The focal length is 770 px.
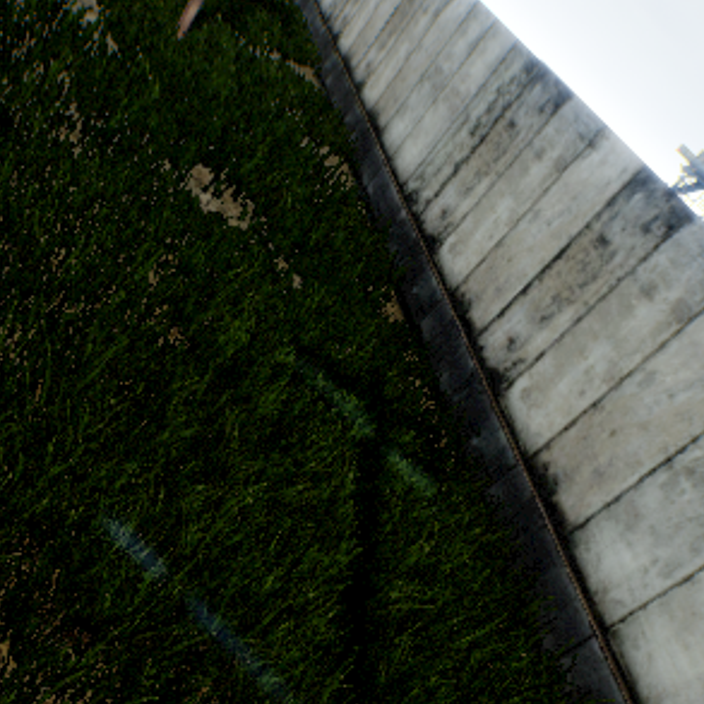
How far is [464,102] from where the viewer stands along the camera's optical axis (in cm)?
1463

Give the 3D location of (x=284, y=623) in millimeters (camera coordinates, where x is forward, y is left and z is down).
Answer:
(5355, 492, 2005)

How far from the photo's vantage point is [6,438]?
4.88 m

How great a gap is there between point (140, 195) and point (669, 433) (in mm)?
6301

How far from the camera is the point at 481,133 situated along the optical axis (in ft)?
44.8

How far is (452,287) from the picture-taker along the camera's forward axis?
40.0 ft

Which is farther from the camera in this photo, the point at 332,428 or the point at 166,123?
the point at 166,123

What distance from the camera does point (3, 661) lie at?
3.64 metres

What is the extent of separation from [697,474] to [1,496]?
6.10 metres

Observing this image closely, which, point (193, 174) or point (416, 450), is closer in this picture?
point (416, 450)

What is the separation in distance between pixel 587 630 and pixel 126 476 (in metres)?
4.85

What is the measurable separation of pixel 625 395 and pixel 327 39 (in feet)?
55.4

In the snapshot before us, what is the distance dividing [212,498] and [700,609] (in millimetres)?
4355

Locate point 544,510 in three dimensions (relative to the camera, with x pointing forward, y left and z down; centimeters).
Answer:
(855, -213, 182)

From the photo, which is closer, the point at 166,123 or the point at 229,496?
the point at 229,496

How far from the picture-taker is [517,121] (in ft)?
42.4

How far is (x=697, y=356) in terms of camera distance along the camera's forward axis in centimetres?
806

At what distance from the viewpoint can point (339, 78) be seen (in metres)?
20.5

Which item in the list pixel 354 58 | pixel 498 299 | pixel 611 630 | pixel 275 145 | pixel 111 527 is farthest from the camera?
pixel 354 58

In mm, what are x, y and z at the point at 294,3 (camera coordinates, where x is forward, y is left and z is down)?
(27270, 1985, -10729)

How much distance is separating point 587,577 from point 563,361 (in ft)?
9.19

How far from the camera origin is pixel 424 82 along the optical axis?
53.8 ft

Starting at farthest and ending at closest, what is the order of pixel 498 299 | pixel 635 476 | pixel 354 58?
pixel 354 58 → pixel 498 299 → pixel 635 476
